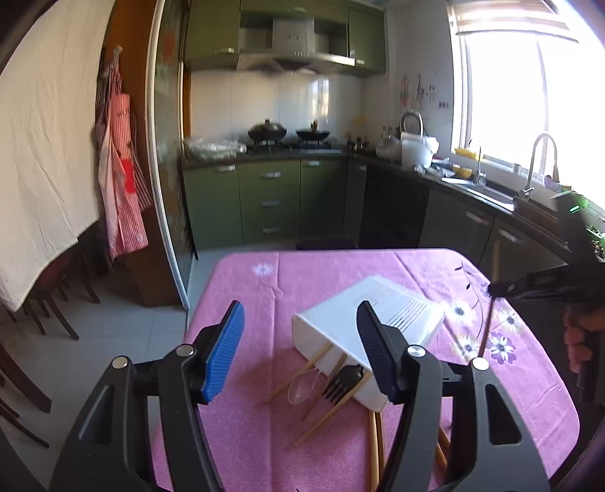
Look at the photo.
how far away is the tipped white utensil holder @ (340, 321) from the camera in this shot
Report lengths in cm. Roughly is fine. 25 cm
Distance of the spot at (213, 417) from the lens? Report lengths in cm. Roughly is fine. 19 cm
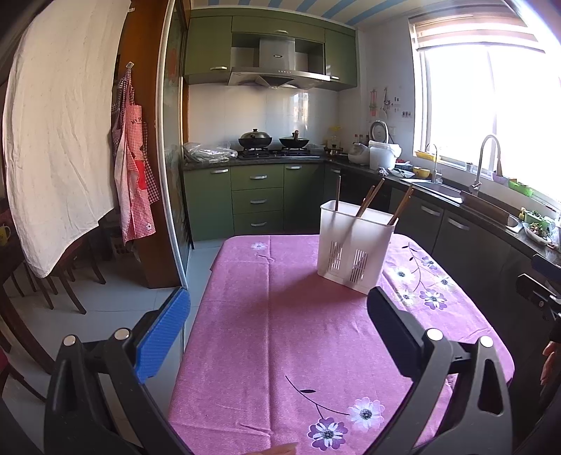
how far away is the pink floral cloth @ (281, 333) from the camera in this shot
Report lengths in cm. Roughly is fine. 32 cm
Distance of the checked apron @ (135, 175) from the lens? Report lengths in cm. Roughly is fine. 97 cm
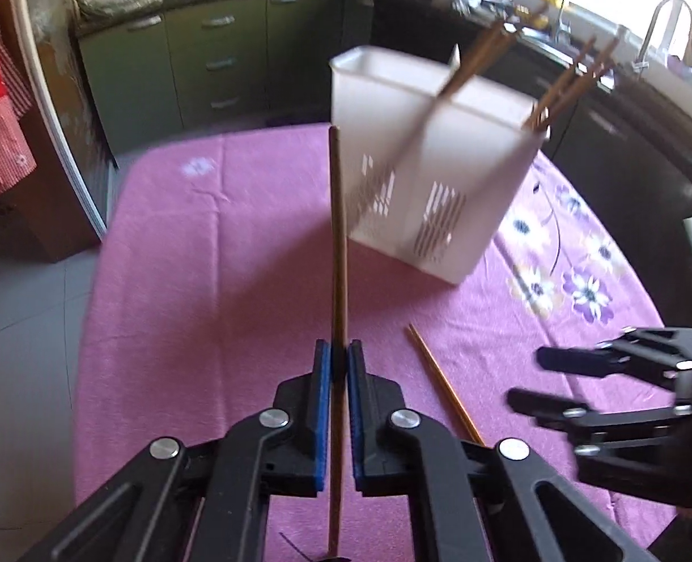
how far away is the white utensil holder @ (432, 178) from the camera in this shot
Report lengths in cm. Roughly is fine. 23 cm
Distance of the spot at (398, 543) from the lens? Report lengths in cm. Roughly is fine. 17 cm
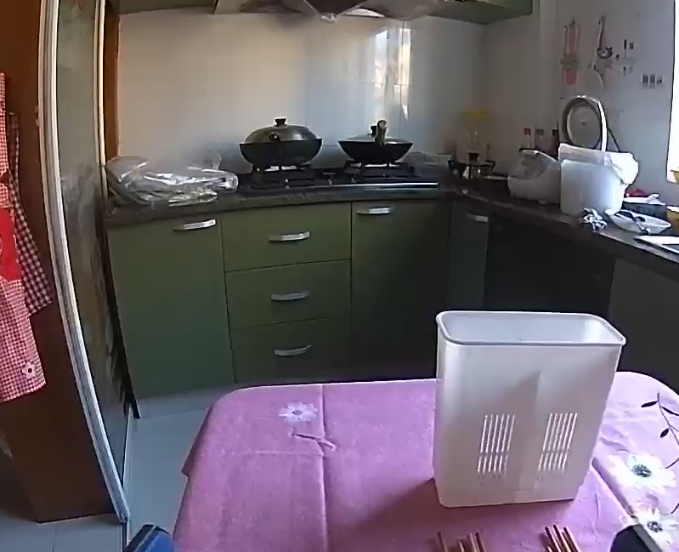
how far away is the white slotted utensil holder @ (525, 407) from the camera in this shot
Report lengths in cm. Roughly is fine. 37 cm
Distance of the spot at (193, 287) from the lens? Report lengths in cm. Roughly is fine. 183 cm
